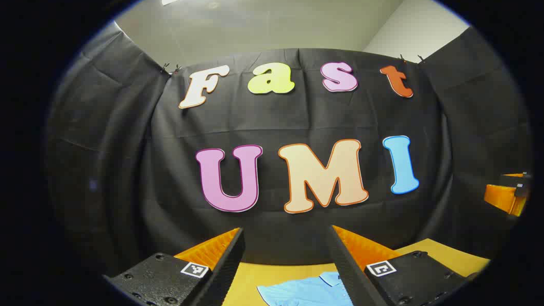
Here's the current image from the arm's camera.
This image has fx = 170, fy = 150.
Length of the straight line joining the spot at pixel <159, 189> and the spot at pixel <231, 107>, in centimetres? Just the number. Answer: 57.5
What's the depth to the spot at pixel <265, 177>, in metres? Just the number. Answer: 0.611
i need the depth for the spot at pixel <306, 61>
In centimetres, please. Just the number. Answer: 81.6
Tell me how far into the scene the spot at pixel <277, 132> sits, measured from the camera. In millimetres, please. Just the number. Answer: 663
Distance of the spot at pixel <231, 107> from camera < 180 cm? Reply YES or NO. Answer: YES
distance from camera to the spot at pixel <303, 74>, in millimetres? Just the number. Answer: 768
